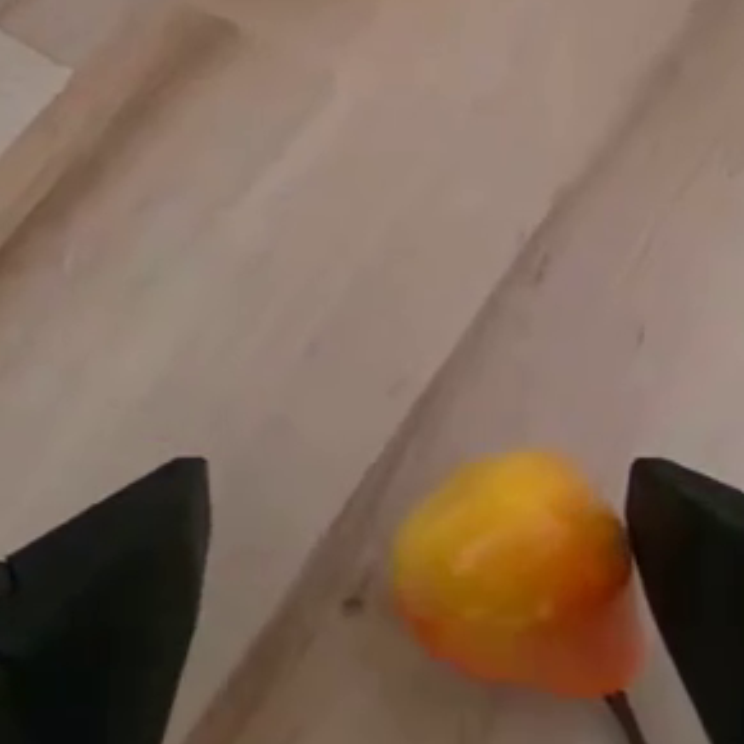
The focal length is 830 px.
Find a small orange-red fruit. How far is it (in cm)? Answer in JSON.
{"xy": [520, 568], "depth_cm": 10.2}
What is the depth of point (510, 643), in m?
0.104
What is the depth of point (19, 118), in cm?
16.0
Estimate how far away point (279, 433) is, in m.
0.137
